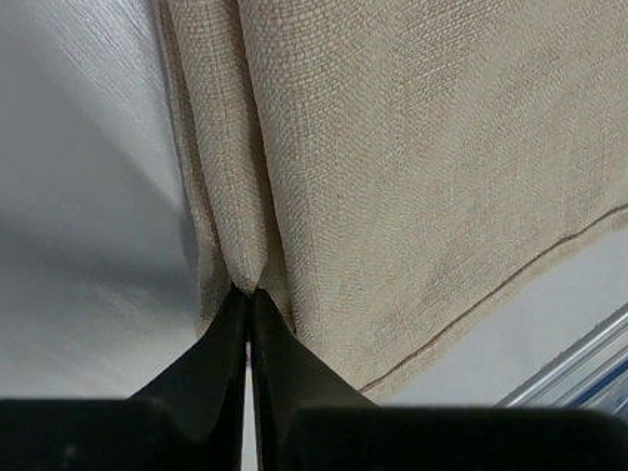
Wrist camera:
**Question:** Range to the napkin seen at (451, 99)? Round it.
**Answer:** 5 in.

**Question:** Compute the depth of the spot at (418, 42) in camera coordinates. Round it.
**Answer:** 5 in.

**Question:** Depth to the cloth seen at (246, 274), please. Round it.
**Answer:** 5 in.

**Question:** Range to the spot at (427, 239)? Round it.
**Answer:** 7 in.

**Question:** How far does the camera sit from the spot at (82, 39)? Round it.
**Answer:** 4 in.

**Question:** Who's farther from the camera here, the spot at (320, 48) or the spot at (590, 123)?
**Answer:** The spot at (590, 123).

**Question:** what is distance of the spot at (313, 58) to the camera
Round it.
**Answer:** 4 in.

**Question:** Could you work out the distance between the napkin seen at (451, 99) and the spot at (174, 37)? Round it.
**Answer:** 3 in.

